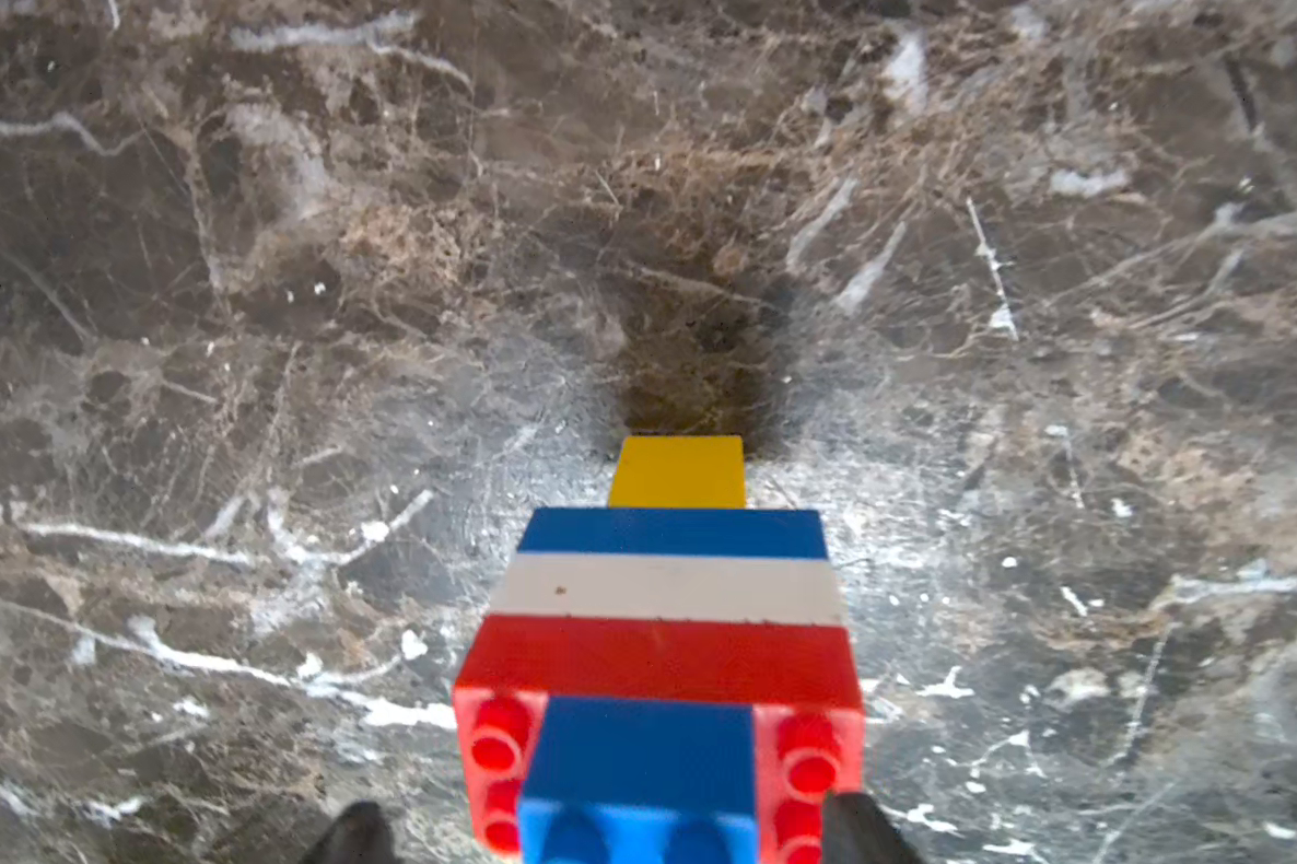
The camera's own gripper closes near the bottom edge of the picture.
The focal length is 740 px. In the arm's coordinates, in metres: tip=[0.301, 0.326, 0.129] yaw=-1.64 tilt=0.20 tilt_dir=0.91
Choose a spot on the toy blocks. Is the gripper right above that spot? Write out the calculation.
Toy blocks: at (669, 629)
Going straight down, the gripper lands at: (614, 829)
Gap right in the picture ≈ 0.004 m
Gap up in the picture ≈ 0.005 m
Picture right, in the arm's axes = (cos(yaw), sin(yaw)) = (cos(-1.64), sin(-1.64)) = (-0.069, -0.998)
Picture up, in the arm's axes = (-sin(yaw), cos(yaw)) = (0.998, -0.069)
Move = gap right × picture right + gap up × picture up = 0.004 × (-0.069, -0.998) + 0.005 × (0.998, -0.069) = (0.005, -0.004) m
Target = tip + move = (0.301, 0.326) + (0.005, -0.004) = (0.306, 0.322) m
Length of the move = √(0.005² + (-0.004)²) = 0.006 m
Lined up (within 0.02 m)? 0.006 < 0.02, so yes
